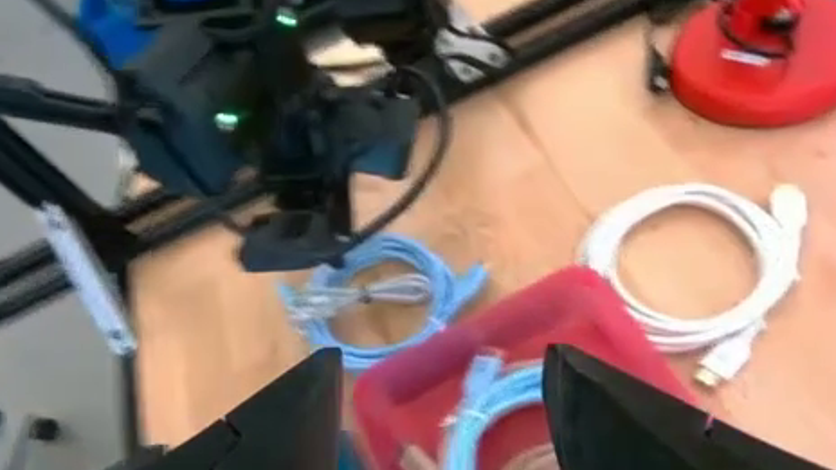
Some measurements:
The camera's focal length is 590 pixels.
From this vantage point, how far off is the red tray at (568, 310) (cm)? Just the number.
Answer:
42.5
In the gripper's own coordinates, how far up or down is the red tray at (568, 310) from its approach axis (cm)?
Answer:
down 12.3
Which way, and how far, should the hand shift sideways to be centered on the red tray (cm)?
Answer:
right 12.3
